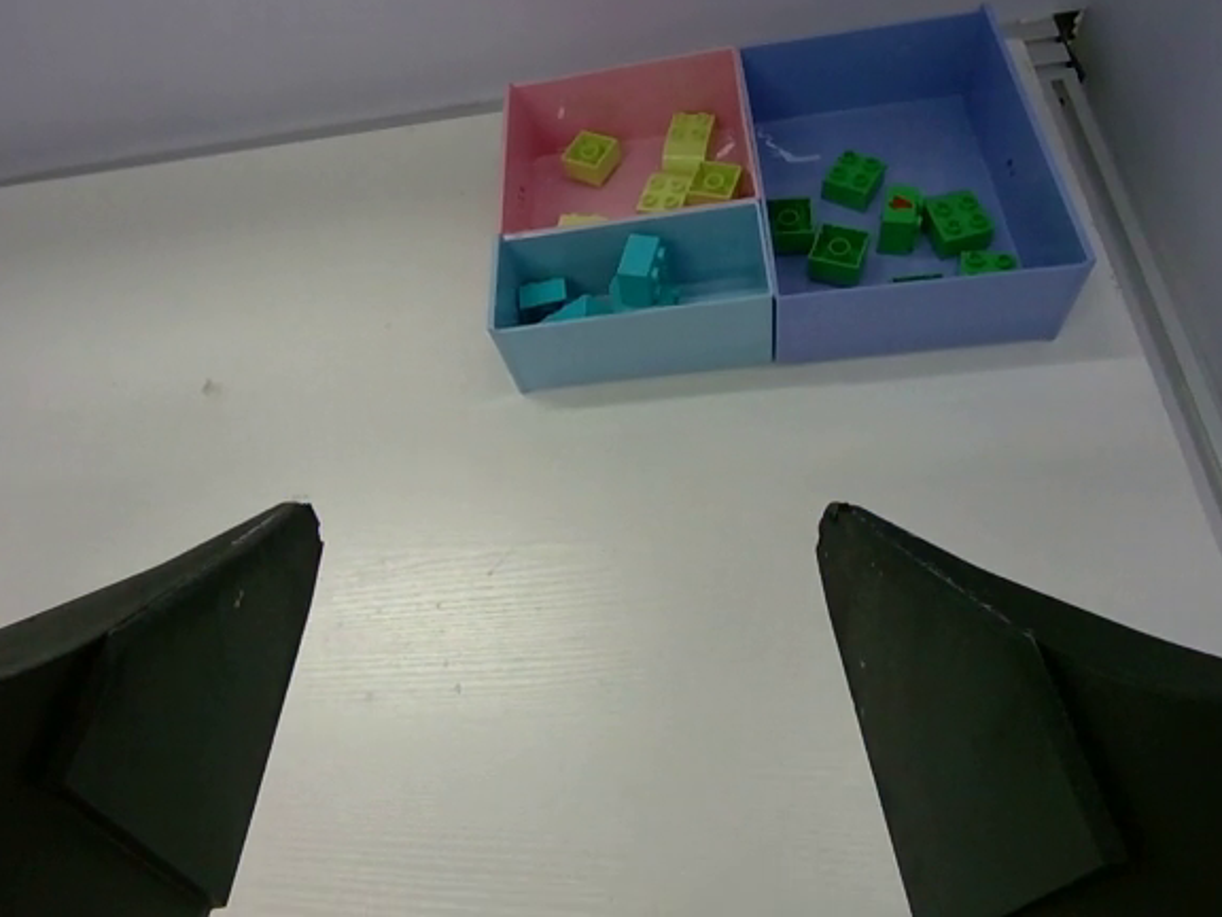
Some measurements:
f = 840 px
Prompt: Were this image turned on its side clockwise, would the yellow-green lego at <592, 158> be shown above or below the green brick at <836, 257>?
Response: above

Prompt: If the image is given a quarter turn counterclockwise, would the green brick at <836, 257> end up below or above the yellow-green lego at <592, 158>?
Response: above

